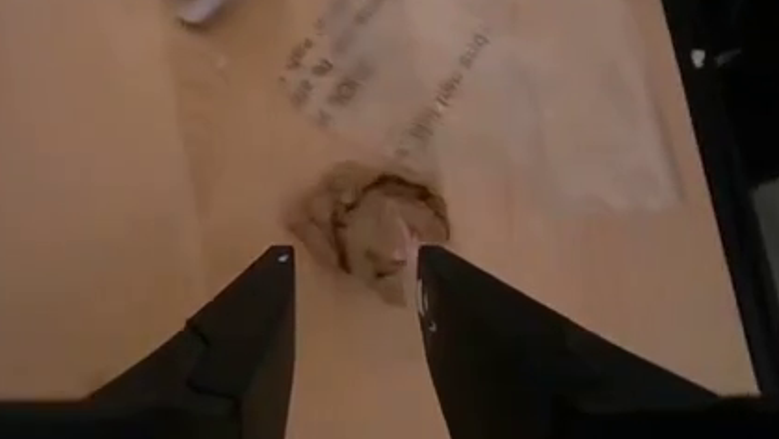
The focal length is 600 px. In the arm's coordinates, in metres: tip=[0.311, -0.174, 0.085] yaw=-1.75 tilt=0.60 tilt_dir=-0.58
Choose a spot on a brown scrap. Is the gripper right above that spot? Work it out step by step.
Brown scrap: at (367, 218)
Going straight down, the gripper lands at: (272, 279)
Gap right in the picture ≈ 0.024 m
Gap up in the picture ≈ 0.018 m
Picture right, in the arm's axes = (cos(yaw), sin(yaw)) = (cos(-1.75), sin(-1.75)) = (-0.178, -0.984)
Picture up, in the arm's axes = (-sin(yaw), cos(yaw)) = (0.984, -0.178)
Move = gap right · picture right + gap up · picture up = 0.024 · (-0.178, -0.984) + 0.018 · (0.984, -0.178) = (0.013, -0.027) m
New position = tip + move = (0.311, -0.174) + (0.013, -0.027) = (0.324, -0.201) m
Length of the move = √(0.013² + (-0.027)²) = 0.030 m
Lined up (within 0.02 m)? 0.030 ≥ 0.02, so no
